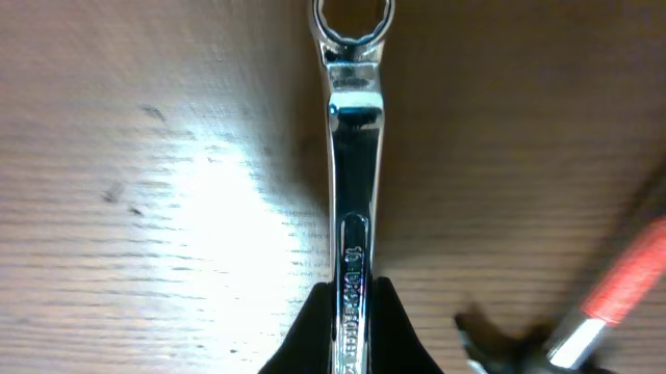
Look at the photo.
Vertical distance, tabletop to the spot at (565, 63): 0.00 metres
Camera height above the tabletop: 0.09 metres
